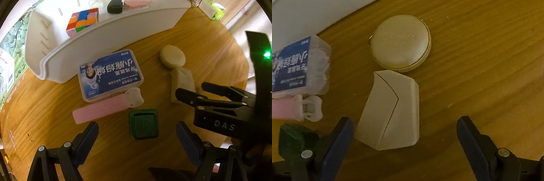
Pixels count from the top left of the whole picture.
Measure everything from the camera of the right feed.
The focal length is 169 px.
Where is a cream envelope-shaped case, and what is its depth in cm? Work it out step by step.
Position in the image: (392, 111)
Endpoints: (365, 104), (419, 122)
Apparent span = √((419 − 365)² + (122 − 104)²) = 57 px
True span ≈ 4.1 cm
Depth = focal length × true span ÷ apparent span = 169 × 4.1 ÷ 57 = 12.2 cm
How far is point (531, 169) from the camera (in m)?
0.055
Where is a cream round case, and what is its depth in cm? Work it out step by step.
Position in the image: (401, 43)
Endpoints: (373, 57), (428, 29)
Apparent span = √((428 − 373)² + (57 − 29)²) = 62 px
True span ≈ 5.3 cm
Depth = focal length × true span ÷ apparent span = 169 × 5.3 ÷ 62 = 14.4 cm
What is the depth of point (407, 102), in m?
0.117
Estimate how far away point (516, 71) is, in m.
0.124
